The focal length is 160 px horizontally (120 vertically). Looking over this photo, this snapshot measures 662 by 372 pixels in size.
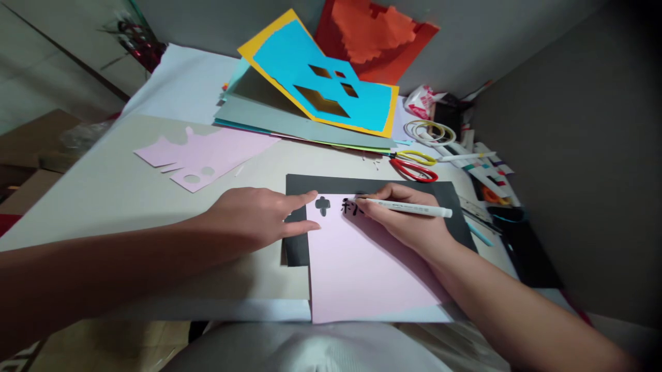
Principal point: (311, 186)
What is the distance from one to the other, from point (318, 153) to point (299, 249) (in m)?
0.192

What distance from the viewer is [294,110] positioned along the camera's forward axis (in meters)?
0.291

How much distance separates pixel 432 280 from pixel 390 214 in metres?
0.142

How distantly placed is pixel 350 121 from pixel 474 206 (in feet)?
1.010

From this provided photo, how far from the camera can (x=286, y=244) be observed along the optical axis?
0.190 metres

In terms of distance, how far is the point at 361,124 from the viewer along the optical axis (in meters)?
0.300

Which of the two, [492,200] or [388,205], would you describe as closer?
[388,205]

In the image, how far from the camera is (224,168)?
224mm

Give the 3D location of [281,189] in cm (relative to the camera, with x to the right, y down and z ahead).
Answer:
(-4.3, 0.5, 22.9)

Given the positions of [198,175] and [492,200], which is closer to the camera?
[198,175]

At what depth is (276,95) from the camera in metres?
0.302

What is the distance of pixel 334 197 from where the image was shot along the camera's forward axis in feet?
0.782

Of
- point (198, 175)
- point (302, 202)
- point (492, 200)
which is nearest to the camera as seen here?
point (302, 202)

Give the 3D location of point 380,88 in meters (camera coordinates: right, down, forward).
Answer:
(0.154, -0.290, 0.356)

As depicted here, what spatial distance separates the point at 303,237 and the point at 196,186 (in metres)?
0.163

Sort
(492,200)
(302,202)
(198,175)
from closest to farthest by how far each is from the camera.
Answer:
1. (302,202)
2. (198,175)
3. (492,200)

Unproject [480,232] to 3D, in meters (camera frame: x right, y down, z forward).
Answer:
(0.275, 0.099, 0.261)

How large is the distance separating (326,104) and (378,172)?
0.199m

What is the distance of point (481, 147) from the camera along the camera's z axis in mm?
386

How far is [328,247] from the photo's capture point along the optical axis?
0.202 metres

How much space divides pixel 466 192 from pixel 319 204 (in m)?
0.297

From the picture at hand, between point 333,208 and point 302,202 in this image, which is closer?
point 302,202

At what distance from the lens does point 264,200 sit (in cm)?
15.0
